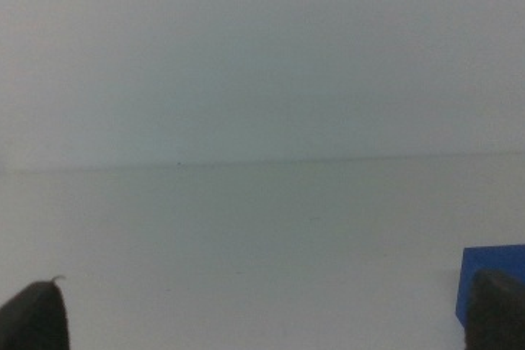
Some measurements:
1. How far do the fingertips need to slide left or right to match up with the blue cube at (521, 261) in centimeters? Format: JSON Positive means right.
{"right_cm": 16.2}
2. In gripper-forward terms, how far away is the blue cube at (521, 261) from the tips in centimeters? Format: JSON
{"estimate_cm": 24.0}
